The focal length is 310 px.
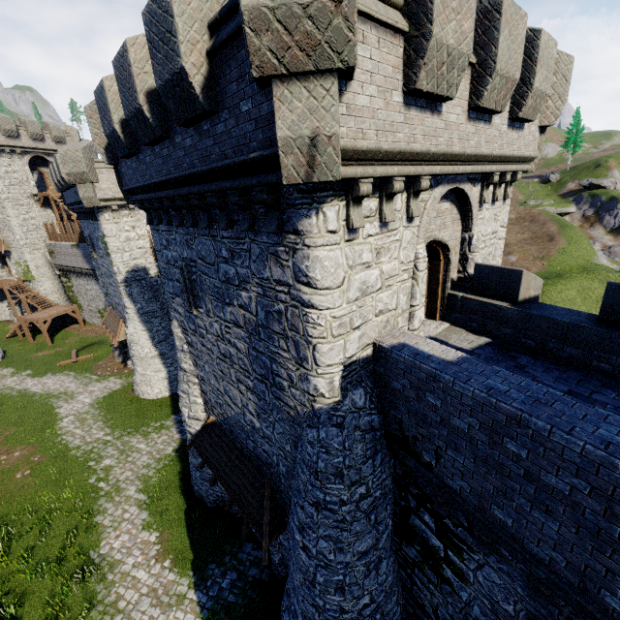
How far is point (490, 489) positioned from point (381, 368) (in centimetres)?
292

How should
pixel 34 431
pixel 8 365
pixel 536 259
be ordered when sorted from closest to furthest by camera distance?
pixel 34 431 → pixel 8 365 → pixel 536 259

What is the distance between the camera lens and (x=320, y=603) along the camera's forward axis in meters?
8.00

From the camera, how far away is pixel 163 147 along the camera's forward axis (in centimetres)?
783

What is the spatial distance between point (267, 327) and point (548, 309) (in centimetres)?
718

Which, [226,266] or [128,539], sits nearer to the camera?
[226,266]

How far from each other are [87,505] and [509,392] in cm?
1966

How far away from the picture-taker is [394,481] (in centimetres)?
871

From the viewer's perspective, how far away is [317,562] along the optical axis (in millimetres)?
7738

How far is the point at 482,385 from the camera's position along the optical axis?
208 inches

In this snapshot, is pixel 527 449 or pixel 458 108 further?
pixel 458 108

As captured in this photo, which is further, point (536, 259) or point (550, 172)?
point (550, 172)

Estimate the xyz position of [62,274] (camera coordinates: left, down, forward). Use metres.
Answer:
(31.06, -4.44, 38.91)

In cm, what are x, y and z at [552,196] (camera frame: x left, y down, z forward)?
(-4254, -1995, 5434)

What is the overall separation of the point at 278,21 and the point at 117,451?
22.3 meters

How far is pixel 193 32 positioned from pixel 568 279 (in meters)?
36.3

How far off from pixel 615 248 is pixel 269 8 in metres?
53.2

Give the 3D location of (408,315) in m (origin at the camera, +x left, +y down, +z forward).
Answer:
(-2.55, 0.14, 8.04)

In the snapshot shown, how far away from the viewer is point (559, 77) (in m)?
9.50

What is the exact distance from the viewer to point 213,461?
1209 cm

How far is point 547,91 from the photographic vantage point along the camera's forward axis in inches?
332

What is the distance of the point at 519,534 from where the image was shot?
513cm

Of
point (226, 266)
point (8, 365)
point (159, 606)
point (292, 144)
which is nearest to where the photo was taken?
point (292, 144)
